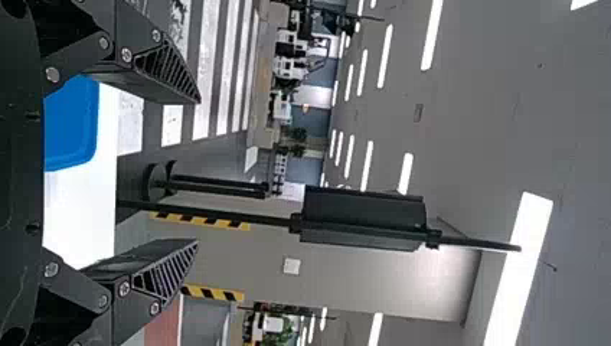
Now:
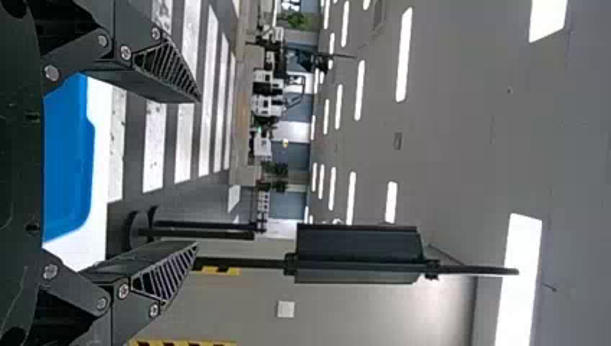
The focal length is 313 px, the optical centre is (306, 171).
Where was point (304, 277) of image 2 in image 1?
[309, 237]
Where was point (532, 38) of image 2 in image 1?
[574, 6]
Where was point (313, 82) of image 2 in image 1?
[338, 46]
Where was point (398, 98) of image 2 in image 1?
[423, 67]
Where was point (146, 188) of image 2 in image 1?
[164, 142]
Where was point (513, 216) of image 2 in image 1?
[525, 195]
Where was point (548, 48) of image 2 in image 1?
[590, 17]
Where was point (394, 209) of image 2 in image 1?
[407, 180]
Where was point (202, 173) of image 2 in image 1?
[220, 132]
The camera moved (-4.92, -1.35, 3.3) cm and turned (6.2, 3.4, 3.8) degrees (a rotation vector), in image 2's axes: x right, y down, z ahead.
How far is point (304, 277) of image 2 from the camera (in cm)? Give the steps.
Match in image 1: (309, 237)
Lens distortion: small
With the camera's turn undone = (309, 237) rotated by (-6.2, -3.4, -3.8) degrees = (296, 274)
Parallax in x = 296 - 304 = -8 px, too small to triangulate
Depth: about 165.7 cm
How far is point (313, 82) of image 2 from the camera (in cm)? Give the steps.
Match in image 1: (338, 46)
Lens distortion: small
With the camera's turn undone = (338, 46) rotated by (-6.2, -3.4, -3.8) degrees = (312, 83)
Parallax in x = 312 - 313 = -1 px, too small to triangulate
Depth: about 1143.7 cm
